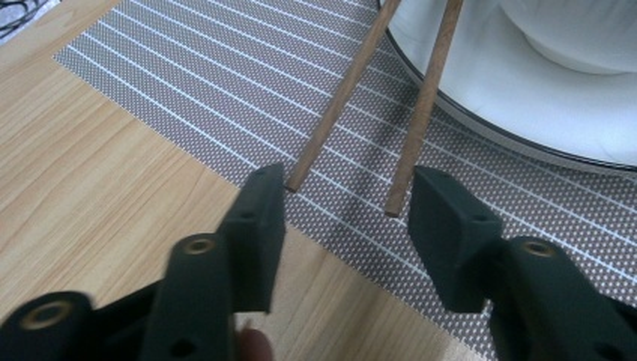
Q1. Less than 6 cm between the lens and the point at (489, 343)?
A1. No

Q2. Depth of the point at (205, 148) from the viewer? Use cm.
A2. 15.8 cm

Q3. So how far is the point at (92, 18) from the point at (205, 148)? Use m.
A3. 0.149 m

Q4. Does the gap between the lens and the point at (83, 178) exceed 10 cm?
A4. Yes

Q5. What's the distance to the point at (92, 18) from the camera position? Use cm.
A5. 21.9 cm

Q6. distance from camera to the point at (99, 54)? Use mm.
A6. 201 mm

